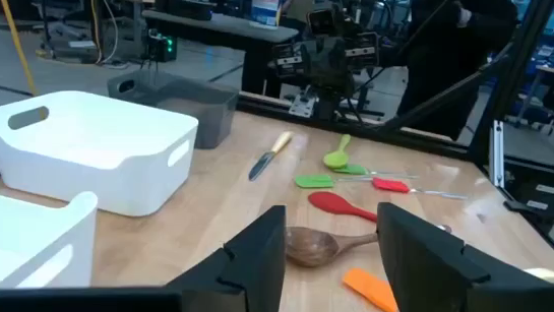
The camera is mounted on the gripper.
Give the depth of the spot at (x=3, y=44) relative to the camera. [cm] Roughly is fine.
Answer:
415
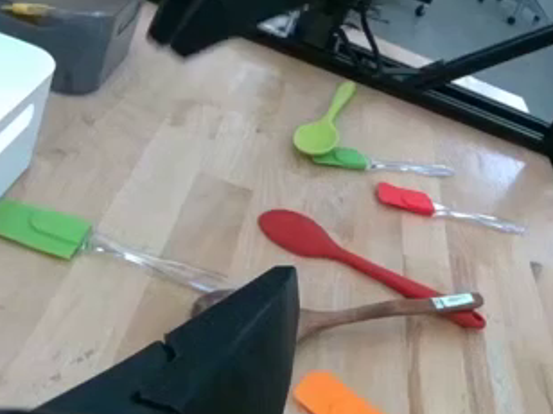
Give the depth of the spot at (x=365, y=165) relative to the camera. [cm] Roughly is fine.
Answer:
57
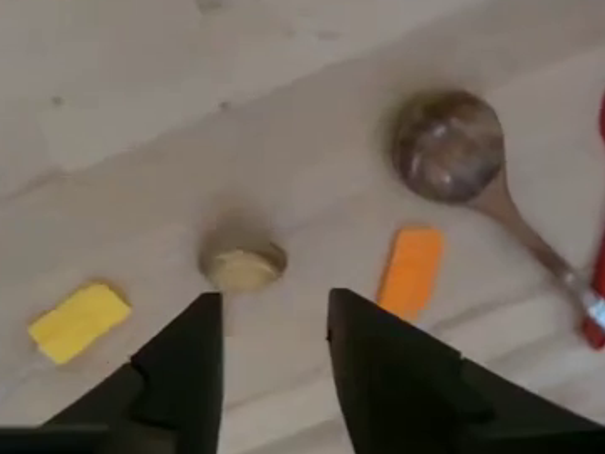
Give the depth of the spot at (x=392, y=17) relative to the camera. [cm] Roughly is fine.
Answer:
28
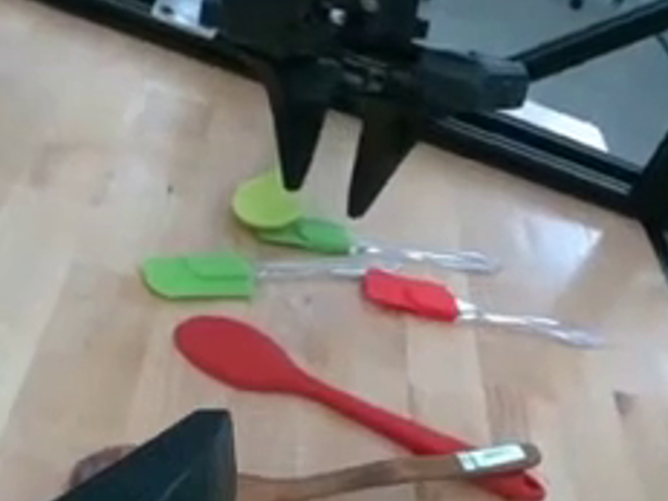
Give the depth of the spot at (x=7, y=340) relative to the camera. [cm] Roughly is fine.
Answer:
42
